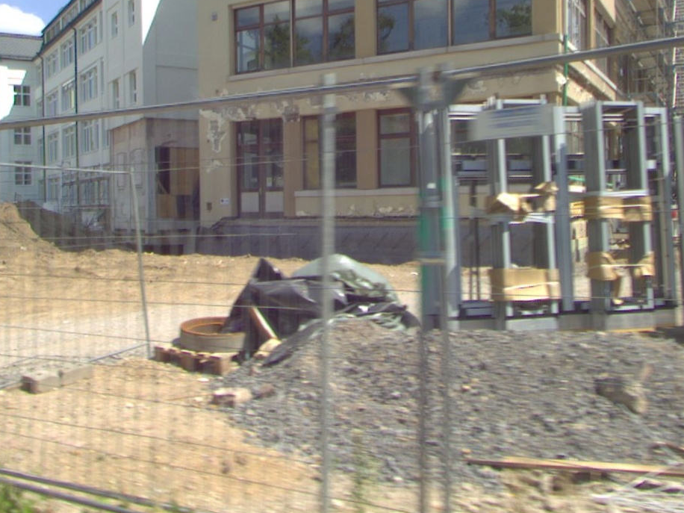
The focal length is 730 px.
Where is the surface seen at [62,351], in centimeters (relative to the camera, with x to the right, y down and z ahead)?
(-320, 105, 820)

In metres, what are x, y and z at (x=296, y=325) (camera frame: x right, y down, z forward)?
(-0.44, 0.62, 6.94)

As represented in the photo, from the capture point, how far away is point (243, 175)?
97.9ft

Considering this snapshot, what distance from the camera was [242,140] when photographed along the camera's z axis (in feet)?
97.9

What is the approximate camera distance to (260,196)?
27.0m

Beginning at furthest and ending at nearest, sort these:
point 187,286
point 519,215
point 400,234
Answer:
point 400,234
point 187,286
point 519,215

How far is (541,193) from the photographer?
24.6ft

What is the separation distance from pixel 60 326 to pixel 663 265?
7650mm

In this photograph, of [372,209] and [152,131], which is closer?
[372,209]

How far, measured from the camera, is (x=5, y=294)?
43.2 feet

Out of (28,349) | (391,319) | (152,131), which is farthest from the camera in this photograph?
(152,131)

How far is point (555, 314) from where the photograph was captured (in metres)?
7.48

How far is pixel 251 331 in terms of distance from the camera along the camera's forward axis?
682cm

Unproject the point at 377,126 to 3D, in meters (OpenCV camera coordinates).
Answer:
(1.15, -4.20, 24.65)

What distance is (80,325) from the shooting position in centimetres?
1004

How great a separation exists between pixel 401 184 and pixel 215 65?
8.26 meters

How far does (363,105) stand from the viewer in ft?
80.5

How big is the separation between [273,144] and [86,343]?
18671 millimetres

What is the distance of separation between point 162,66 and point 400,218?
20066mm

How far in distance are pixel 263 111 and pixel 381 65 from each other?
4.80 meters

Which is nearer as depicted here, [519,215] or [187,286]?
[519,215]

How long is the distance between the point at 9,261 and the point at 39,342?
1180cm

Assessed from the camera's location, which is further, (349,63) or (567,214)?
(349,63)
